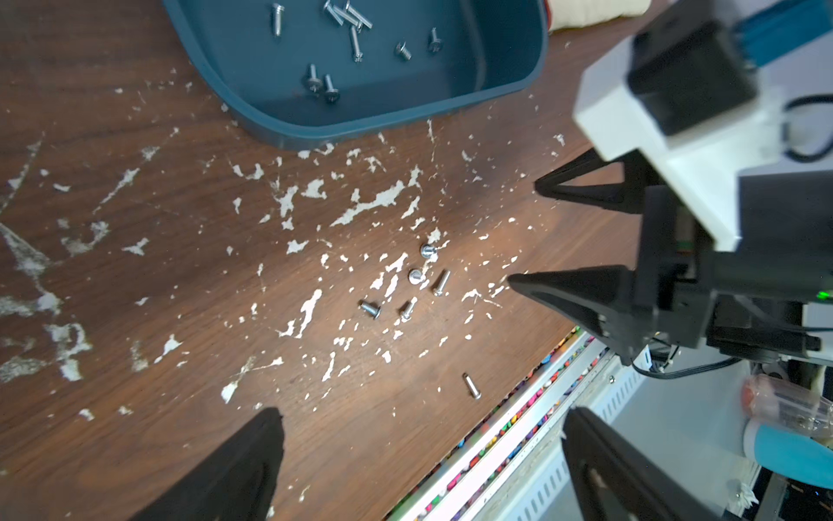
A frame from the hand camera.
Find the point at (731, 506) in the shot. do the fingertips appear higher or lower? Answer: higher
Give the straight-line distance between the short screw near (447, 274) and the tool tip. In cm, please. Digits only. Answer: 17.1
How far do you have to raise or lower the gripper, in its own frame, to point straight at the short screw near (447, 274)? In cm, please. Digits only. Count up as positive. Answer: -4.2
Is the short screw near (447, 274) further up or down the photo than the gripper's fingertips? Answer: up
